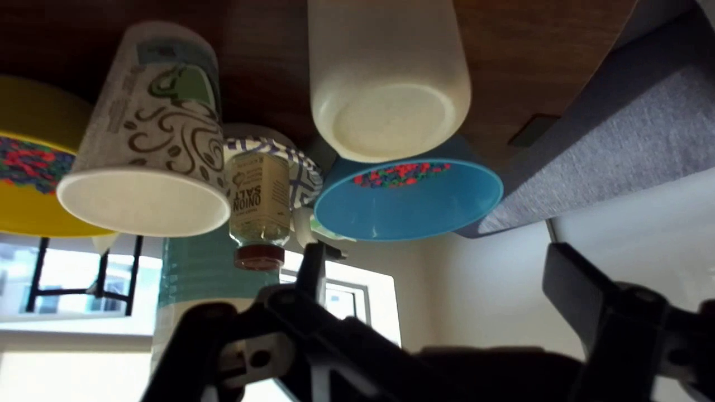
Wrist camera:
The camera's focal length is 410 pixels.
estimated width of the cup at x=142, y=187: 8 centimetres
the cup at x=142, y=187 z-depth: 22 centimetres
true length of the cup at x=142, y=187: 13 centimetres
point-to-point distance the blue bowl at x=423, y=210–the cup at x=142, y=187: 30 centimetres
